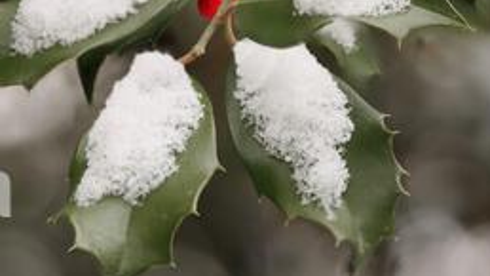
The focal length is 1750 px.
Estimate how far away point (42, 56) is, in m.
0.503
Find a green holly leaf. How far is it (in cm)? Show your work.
Location: (147, 219)
Endpoints: (97, 261), (215, 136)
Span in pixels = sqrt((215 - 97)^2 + (261 - 136)^2) = 172 px
Real span: about 4.8 cm
Depth = focal length * real span / span in pixels = 1750 * 4.8 / 172 = 48.8 cm
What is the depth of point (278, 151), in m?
0.515
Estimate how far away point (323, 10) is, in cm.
49.5
